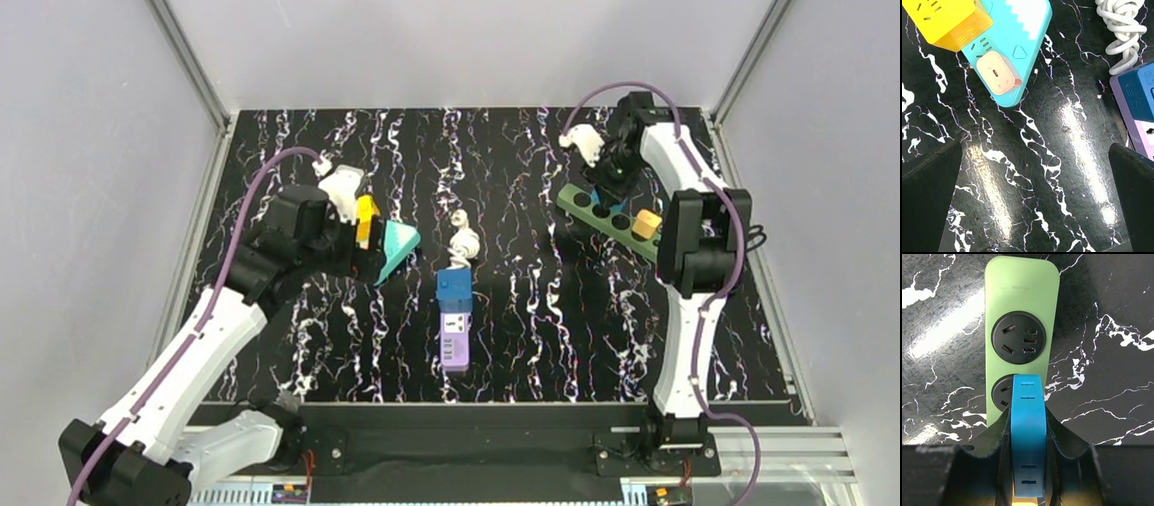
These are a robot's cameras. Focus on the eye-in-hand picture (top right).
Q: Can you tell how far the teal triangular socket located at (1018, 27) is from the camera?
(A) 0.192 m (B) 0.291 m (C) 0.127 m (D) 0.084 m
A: (B)
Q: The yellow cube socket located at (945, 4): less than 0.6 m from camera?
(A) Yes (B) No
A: (A)
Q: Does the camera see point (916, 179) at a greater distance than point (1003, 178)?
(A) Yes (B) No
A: (B)
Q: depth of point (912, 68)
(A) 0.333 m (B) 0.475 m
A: (A)
